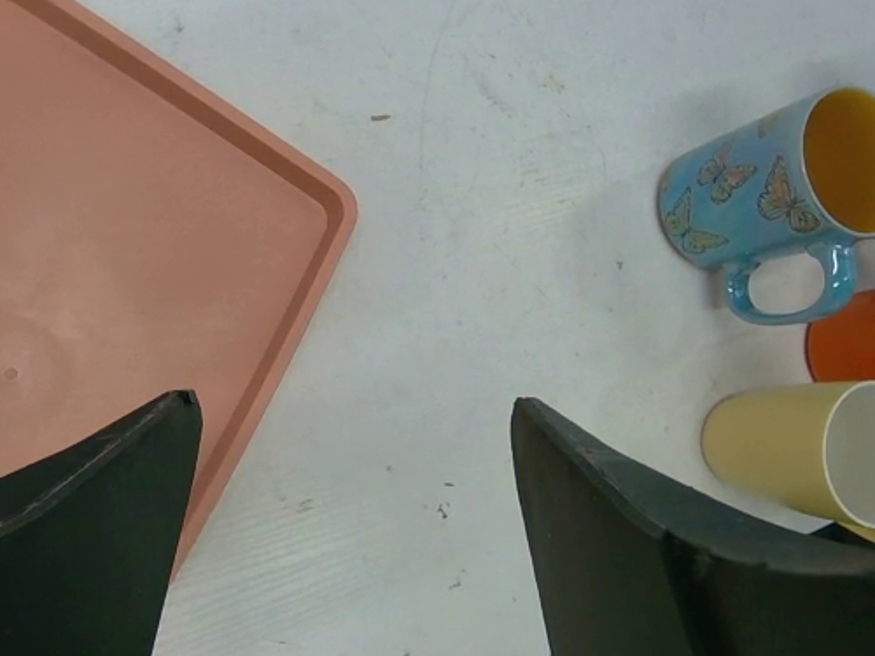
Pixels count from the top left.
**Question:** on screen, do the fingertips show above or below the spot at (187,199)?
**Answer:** below

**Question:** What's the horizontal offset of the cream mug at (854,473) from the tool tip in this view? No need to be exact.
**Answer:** 0.30 m right

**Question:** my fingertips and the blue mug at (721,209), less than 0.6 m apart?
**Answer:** yes

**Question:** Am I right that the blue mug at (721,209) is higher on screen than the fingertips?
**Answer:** yes

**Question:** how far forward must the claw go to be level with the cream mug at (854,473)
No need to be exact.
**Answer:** 0.12 m

